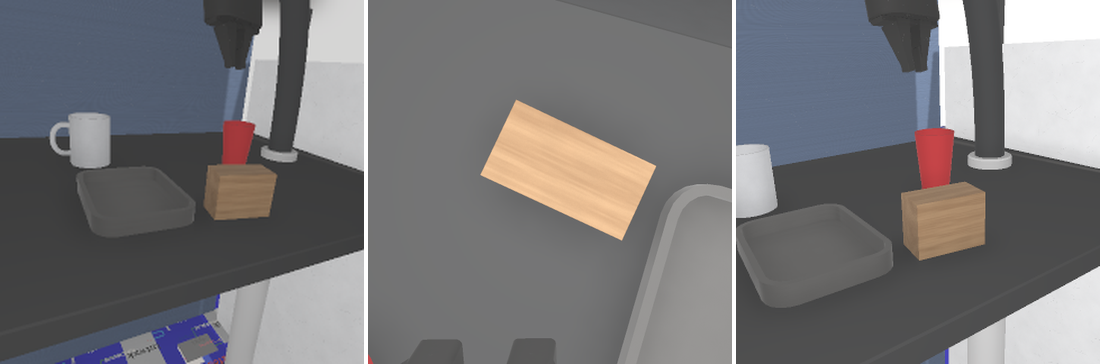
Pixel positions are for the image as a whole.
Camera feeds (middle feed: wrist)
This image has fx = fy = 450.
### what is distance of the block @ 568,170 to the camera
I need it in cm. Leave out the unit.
25.4

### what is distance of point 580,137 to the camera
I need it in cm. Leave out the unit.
25.4

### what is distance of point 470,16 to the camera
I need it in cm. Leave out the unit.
32.6

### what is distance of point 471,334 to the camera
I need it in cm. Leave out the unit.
32.4

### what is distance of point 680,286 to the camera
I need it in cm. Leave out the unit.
31.4

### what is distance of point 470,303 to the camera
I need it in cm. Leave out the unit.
32.4

